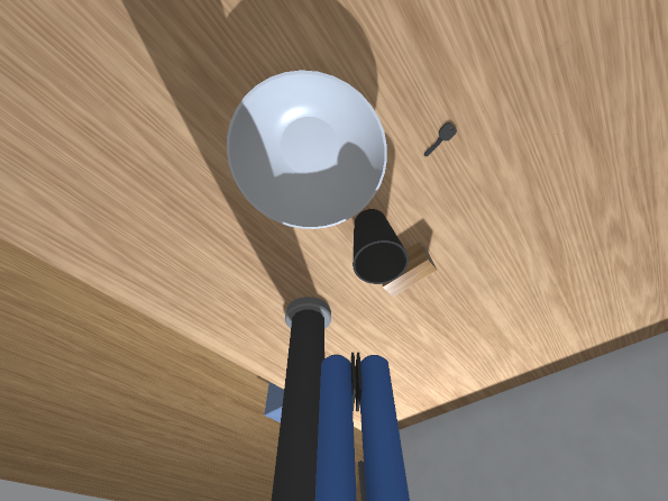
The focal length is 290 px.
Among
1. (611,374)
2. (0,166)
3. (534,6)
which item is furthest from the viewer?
(611,374)

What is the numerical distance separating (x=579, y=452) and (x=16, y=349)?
261.8cm

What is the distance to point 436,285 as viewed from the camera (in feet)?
1.798

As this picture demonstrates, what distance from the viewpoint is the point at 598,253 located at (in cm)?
51.2

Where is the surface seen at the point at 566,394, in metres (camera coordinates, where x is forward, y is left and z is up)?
(0.714, -0.586, -0.360)

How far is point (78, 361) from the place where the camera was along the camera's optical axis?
1.812 meters

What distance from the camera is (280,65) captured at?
12.93 inches

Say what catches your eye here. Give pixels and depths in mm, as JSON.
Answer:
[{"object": "key", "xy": [444, 135], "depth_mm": 377}, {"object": "block", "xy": [413, 271], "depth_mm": 459}, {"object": "bowl", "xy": [307, 149], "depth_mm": 383}, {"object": "cup", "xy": [380, 255], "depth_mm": 434}]

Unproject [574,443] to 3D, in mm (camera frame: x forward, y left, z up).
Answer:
(655, -554, -440)

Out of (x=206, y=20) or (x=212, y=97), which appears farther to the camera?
(x=212, y=97)

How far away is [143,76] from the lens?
0.332m

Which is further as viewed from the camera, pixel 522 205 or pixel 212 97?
pixel 522 205

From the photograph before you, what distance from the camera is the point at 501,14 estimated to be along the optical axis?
11.96 inches

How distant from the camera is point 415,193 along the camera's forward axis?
0.430 m

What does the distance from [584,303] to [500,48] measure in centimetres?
55.3

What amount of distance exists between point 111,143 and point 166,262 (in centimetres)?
19.6

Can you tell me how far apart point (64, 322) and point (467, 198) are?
6.816ft

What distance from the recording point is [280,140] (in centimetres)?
37.5
